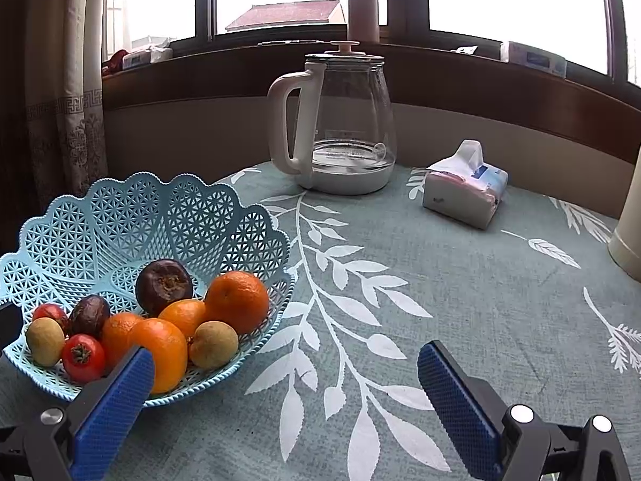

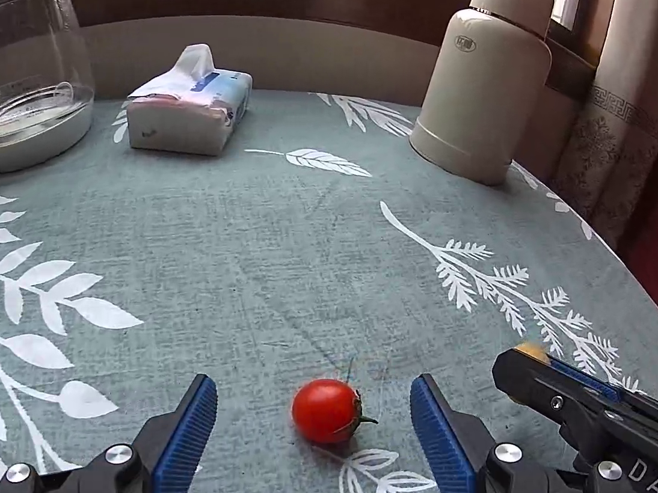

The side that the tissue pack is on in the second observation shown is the left.
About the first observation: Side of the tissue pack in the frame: right.
